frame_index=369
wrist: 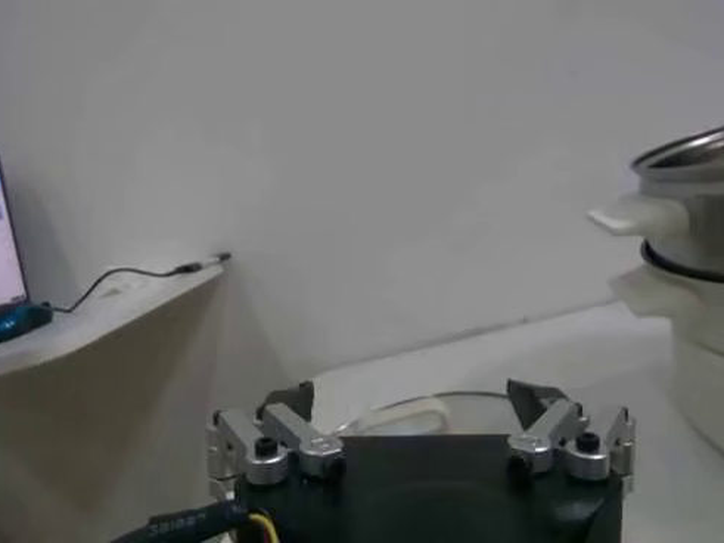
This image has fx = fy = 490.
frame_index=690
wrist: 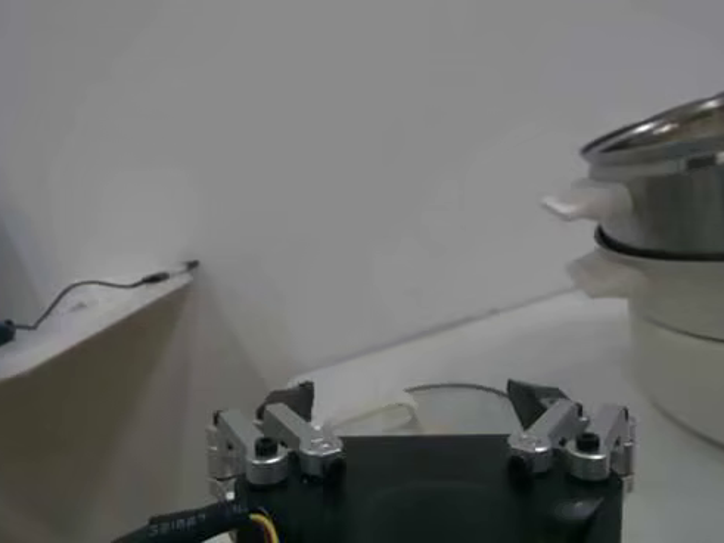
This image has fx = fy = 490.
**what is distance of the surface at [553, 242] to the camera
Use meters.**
About 0.681m

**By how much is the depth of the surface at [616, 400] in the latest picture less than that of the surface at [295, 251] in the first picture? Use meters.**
0.314m

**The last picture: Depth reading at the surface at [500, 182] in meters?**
About 0.668m

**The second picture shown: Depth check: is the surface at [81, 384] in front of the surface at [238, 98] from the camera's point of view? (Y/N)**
N

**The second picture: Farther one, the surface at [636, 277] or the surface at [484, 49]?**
The surface at [484, 49]

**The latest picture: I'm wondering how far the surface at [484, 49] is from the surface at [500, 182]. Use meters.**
About 0.174m

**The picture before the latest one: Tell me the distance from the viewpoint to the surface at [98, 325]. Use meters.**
About 0.497m

